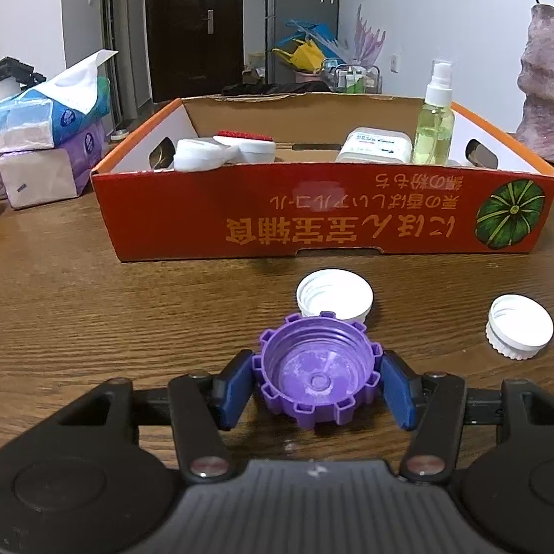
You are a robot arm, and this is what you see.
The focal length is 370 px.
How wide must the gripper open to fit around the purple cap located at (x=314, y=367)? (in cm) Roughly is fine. 5 cm
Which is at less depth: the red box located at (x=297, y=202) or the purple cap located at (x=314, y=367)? The purple cap
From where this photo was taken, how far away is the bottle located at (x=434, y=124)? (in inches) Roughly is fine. 11 in
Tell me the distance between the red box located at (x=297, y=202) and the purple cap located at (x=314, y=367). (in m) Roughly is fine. 0.11 m
